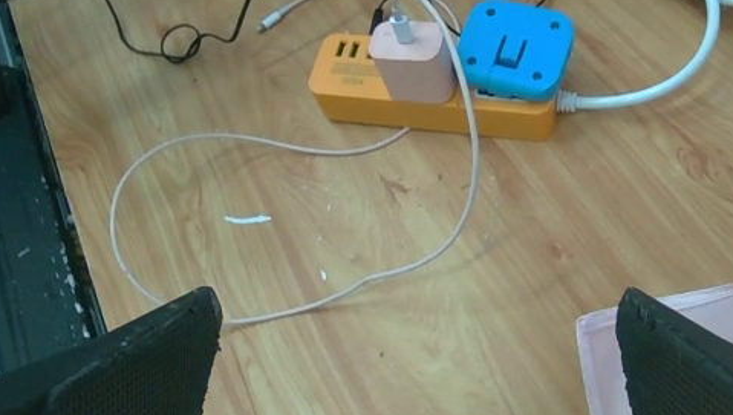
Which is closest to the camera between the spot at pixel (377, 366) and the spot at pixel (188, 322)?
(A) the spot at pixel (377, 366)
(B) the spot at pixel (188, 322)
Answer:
(B) the spot at pixel (188, 322)
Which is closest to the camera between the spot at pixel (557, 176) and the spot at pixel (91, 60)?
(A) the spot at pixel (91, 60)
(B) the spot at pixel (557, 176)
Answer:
(B) the spot at pixel (557, 176)
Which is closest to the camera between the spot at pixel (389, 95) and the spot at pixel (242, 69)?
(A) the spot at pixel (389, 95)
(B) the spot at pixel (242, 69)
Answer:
(A) the spot at pixel (389, 95)
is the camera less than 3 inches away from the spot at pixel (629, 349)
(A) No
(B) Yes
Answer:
(A) No
